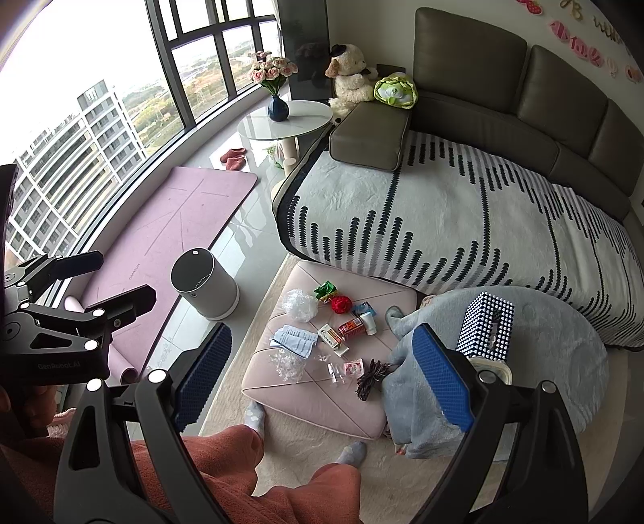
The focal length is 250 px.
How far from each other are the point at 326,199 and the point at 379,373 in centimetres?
65.4

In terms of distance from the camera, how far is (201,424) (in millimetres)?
821

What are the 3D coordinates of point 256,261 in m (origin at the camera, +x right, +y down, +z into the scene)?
(-0.341, 0.012, 1.281)

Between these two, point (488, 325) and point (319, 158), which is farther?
point (319, 158)

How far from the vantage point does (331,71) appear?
3.274 feet

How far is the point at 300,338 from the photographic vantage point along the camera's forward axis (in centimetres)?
88.5

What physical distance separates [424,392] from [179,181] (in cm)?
214.0

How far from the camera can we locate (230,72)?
2185mm

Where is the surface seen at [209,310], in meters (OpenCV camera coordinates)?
(-0.504, 0.233, 1.025)

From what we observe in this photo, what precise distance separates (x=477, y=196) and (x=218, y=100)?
9.313ft

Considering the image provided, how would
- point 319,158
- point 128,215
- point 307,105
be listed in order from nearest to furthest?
point 319,158, point 307,105, point 128,215

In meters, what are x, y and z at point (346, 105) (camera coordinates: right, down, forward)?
(0.132, -0.809, 1.131)

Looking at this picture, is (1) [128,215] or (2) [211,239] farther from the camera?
(1) [128,215]

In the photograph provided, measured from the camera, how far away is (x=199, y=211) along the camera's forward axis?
153.3cm

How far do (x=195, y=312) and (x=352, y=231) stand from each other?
0.887 m

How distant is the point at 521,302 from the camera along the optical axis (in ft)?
2.016

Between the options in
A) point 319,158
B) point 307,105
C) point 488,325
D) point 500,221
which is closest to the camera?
point 488,325

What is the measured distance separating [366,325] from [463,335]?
39.8 centimetres

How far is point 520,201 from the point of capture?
80.8 centimetres

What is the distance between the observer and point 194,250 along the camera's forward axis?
1009mm

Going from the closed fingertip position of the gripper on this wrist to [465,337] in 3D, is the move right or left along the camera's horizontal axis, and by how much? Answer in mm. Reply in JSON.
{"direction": "right", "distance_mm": 373}

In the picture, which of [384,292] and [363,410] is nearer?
[363,410]

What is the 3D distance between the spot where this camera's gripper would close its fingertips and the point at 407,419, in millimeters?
704

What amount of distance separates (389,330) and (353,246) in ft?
1.188

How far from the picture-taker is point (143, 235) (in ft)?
4.812

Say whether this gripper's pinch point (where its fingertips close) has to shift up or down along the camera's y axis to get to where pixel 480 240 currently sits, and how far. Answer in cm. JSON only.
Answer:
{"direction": "up", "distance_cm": 10.0}

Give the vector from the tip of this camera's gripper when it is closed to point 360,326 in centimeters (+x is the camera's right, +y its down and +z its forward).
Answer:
(14.3, 21.1, 76.0)
